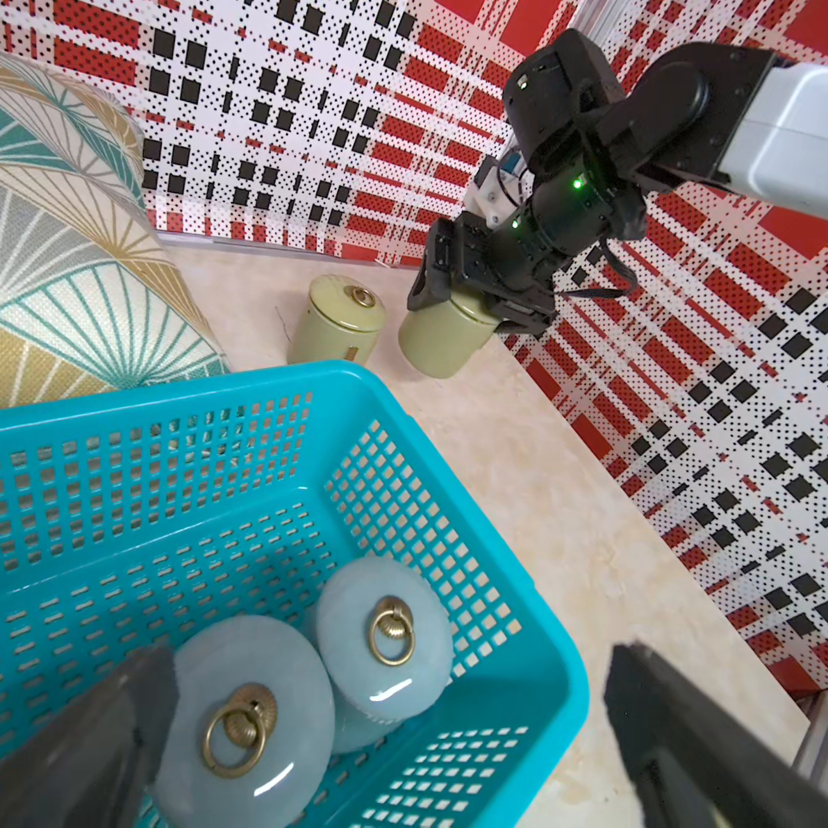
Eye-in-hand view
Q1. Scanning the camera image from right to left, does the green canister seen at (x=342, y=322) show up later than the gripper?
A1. Yes.

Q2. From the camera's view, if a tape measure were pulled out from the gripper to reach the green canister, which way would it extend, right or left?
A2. Left.

